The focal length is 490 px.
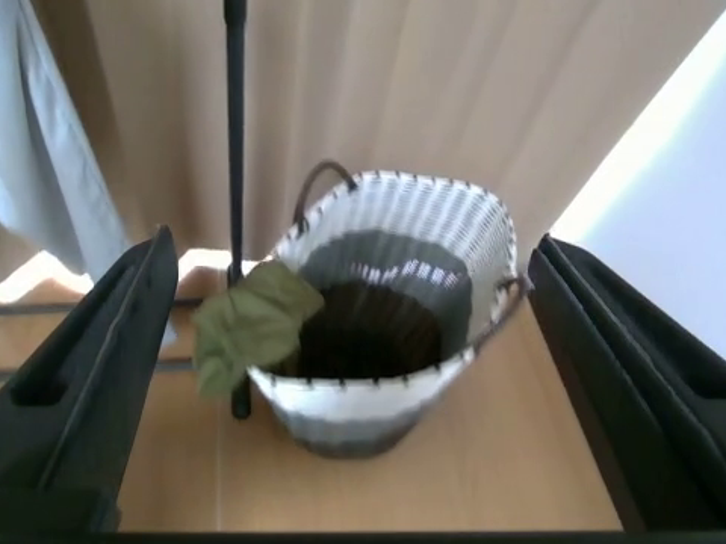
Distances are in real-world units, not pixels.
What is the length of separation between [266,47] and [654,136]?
751 mm

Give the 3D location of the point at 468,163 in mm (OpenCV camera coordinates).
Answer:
(214, -224, 1037)

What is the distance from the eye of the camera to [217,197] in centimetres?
103.6

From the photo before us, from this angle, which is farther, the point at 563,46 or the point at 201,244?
the point at 201,244

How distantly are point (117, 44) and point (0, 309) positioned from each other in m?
0.671

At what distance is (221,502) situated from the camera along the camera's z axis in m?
0.901

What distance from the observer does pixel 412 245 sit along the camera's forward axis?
1.028m

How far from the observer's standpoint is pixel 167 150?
896 mm

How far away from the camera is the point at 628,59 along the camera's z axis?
2.884ft

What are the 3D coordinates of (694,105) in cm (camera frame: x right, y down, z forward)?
(58.5, -29.6, 91.4)

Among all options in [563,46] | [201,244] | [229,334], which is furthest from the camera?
[201,244]

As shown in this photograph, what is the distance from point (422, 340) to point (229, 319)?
521 millimetres

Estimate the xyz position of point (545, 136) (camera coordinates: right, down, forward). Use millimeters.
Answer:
(358, -268, 1003)

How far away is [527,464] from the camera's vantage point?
1049 mm

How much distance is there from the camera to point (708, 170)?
91.8 cm

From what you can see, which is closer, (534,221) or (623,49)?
(623,49)

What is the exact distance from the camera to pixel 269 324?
2.098 feet

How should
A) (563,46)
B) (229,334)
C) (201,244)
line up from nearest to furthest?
1. (229,334)
2. (563,46)
3. (201,244)

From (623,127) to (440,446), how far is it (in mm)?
741

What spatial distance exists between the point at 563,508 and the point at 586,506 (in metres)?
0.052

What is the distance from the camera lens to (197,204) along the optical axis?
1039 millimetres

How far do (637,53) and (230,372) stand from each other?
0.851 m

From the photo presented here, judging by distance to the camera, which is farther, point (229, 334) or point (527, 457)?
point (527, 457)
